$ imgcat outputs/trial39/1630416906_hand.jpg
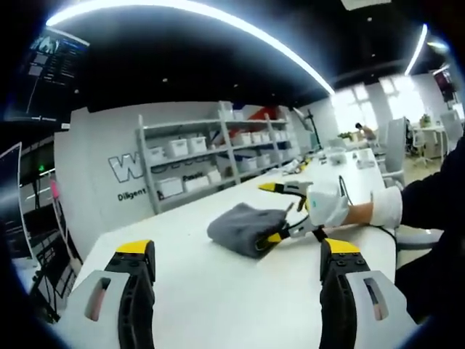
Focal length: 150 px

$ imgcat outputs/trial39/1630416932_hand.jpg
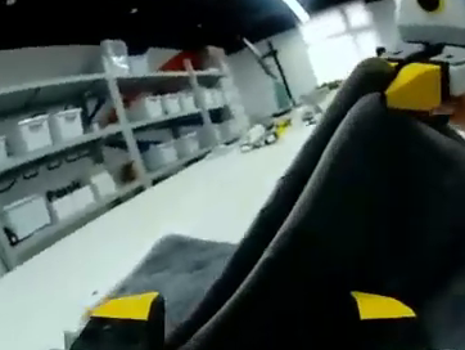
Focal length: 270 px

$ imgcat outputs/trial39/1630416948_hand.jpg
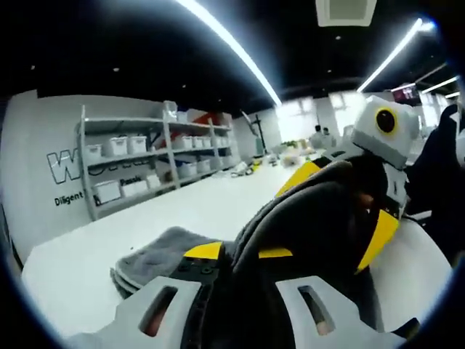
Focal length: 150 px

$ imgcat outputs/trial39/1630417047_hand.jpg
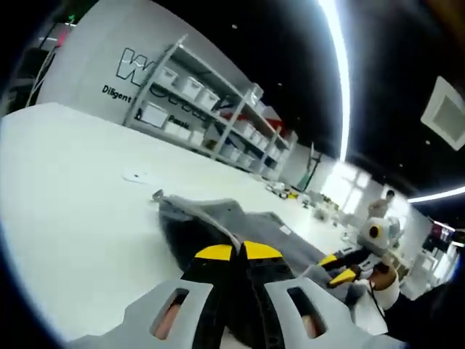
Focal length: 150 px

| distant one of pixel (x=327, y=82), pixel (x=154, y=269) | pixel (x=327, y=82) |
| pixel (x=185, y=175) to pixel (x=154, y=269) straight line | 344 millimeters |
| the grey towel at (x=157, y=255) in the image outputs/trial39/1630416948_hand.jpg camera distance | 203 millimeters |
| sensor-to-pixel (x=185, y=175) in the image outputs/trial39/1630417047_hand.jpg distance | 437 millimeters |
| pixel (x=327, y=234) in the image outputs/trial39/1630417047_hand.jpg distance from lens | 611 millimeters |
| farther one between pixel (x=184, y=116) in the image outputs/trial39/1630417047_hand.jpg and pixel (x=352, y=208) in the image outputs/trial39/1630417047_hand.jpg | pixel (x=352, y=208) in the image outputs/trial39/1630417047_hand.jpg |
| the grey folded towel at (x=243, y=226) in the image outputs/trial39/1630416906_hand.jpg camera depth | 355 millimeters |
